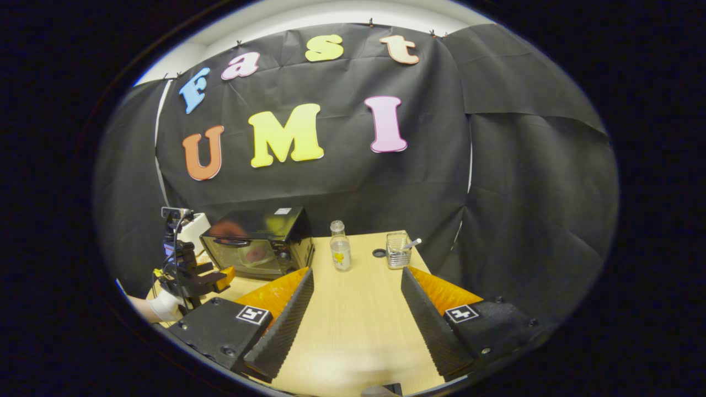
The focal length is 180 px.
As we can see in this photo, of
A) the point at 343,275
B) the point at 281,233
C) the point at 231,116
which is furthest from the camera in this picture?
the point at 231,116

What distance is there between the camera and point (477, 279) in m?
0.730

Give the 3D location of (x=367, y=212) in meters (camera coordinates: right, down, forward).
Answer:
(0.067, 0.049, 0.858)

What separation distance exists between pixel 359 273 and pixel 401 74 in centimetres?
104.4

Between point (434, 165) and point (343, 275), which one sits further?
point (434, 165)

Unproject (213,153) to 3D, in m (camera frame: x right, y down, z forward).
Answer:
(-0.744, -0.302, 0.681)

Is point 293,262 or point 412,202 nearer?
point 293,262

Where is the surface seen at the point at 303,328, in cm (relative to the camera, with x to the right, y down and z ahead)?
(-12.6, 35.4, 32.0)

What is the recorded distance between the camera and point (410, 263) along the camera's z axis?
543mm

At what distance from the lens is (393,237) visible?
23.07 inches

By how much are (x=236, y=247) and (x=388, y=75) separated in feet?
3.463

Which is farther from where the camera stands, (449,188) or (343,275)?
(449,188)

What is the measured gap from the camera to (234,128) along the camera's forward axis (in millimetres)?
656

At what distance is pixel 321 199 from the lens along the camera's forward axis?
0.824 metres

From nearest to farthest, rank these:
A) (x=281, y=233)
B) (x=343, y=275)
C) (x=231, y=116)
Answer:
(x=281, y=233) → (x=343, y=275) → (x=231, y=116)

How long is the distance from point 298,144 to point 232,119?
0.412 m

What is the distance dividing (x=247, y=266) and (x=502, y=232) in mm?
1039

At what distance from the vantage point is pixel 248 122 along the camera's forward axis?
0.659 meters

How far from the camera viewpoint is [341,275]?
20.46 inches

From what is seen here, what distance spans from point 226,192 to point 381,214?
822mm

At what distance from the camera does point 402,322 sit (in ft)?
1.066

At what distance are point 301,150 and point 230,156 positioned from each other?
38.4 cm

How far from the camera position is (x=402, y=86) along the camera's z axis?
673 mm
